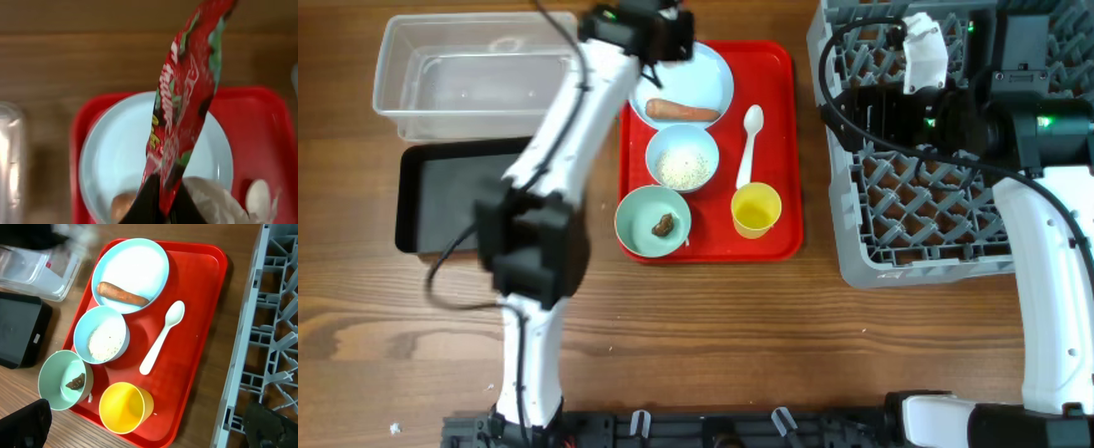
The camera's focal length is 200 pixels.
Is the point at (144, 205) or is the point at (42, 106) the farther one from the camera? The point at (42, 106).
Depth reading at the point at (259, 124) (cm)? 28.3 cm.
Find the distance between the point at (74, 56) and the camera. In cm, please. 29.3 cm.
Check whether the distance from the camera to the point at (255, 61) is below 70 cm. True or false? True.
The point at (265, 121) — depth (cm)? 28.5 cm.
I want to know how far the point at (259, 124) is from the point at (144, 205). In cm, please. 27.4 cm.
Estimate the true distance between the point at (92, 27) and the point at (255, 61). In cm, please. 25.6 cm.
